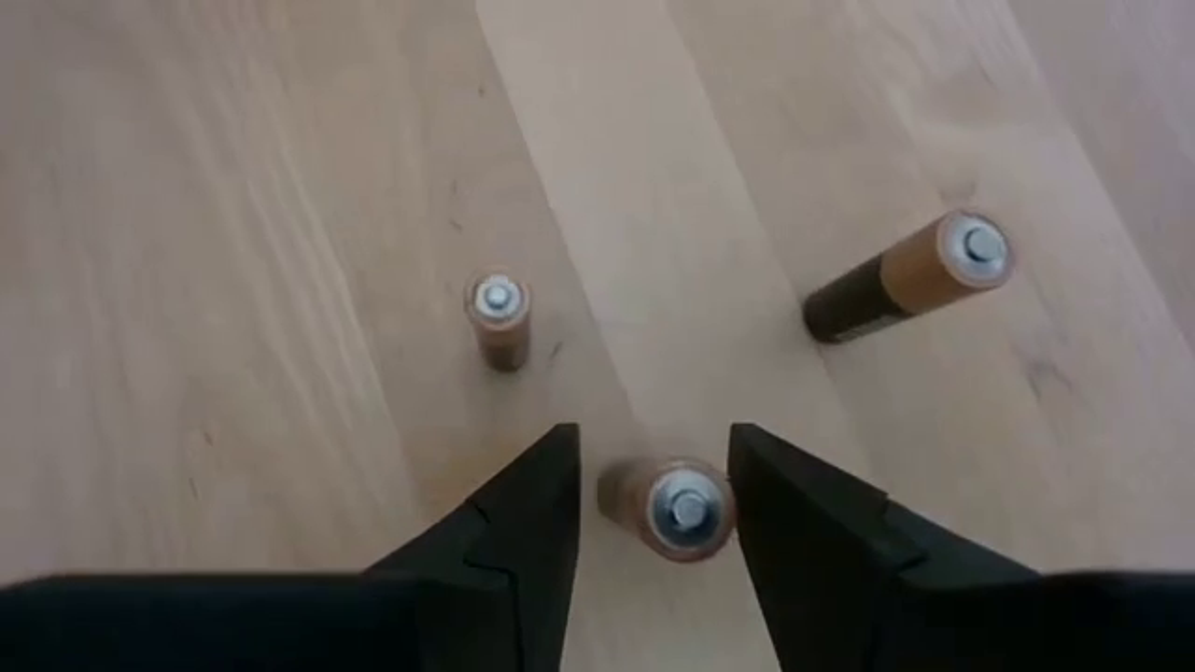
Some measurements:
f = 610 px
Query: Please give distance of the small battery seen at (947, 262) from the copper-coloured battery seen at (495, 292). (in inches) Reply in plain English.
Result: Just about 2.7 inches.
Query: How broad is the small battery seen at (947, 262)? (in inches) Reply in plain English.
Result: Probably around 0.5 inches.
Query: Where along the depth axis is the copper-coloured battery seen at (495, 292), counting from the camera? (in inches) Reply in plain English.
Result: The camera is 3.4 inches from the copper-coloured battery seen at (495, 292).
